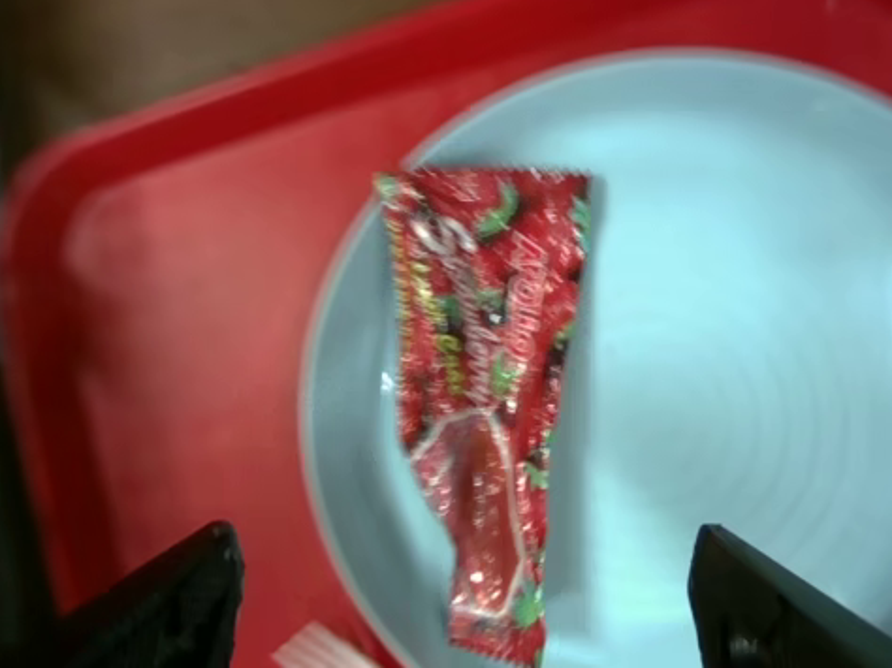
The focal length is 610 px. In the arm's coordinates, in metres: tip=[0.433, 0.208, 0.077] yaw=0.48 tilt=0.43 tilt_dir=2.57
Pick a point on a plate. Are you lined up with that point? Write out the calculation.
Plate: at (819, 360)
Spot straight below the gripper: (527, 438)
Error right in the image ~ 0.075 m
Error up in the image ~ 0.024 m
Image right, in the arm's axes = (cos(yaw), sin(yaw)) = (cos(0.48), sin(0.48)) = (0.887, 0.462)
Image up, in the arm's axes = (-sin(yaw), cos(yaw)) = (-0.462, 0.887)
Move = error right * image right + error up * image up = 0.075 * (0.887, 0.462) + 0.024 * (-0.462, 0.887) = (0.055, 0.056) m
Target = tip + move = (0.433, 0.208) + (0.055, 0.056) = (0.488, 0.264) m
Distance to move = sqrt(0.055**2 + 0.056**2) = 0.078 m
Lined up (within 0.02 m)? 0.078 >= 0.02, so no
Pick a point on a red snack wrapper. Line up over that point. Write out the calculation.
Red snack wrapper: at (484, 224)
Spot straight below the gripper: (527, 438)
Error right in the image ~ -0.012 m
Error up in the image ~ 0.059 m
Image right, in the arm's axes = (cos(yaw), sin(yaw)) = (cos(0.48), sin(0.48)) = (0.887, 0.462)
Image up, in the arm's axes = (-sin(yaw), cos(yaw)) = (-0.462, 0.887)
Move = error right * image right + error up * image up = -0.012 * (0.887, 0.462) + 0.059 * (-0.462, 0.887) = (-0.038, 0.047) m
Target = tip + move = (0.433, 0.208) + (-0.038, 0.047) = (0.395, 0.255) m
Distance to move = sqrt((-0.038)**2 + 0.047**2) = 0.060 m
Lined up before moving (within 0.02 m)? 0.060 >= 0.02, so no
